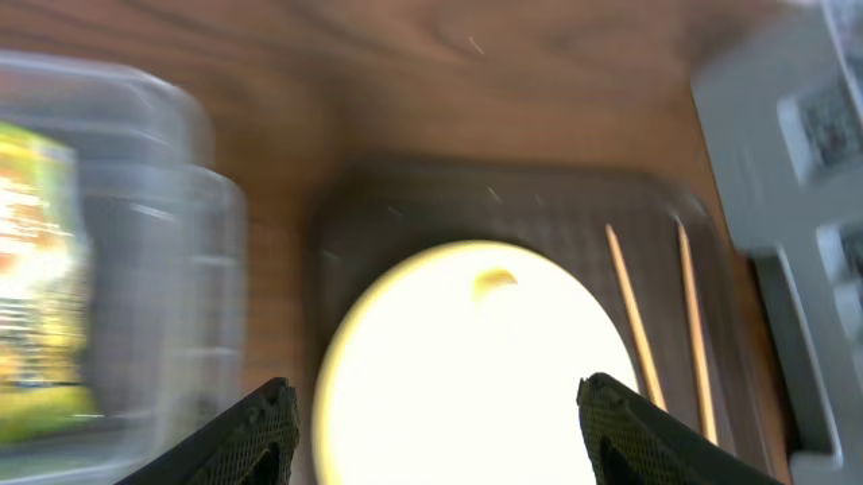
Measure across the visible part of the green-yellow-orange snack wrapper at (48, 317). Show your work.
Real size ≈ 13.4 cm
Edges: (48, 140), (48, 433)
Size in the image = 433 - 140 = 293 px
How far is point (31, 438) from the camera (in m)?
0.180
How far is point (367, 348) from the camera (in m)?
0.228
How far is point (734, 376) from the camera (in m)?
0.312
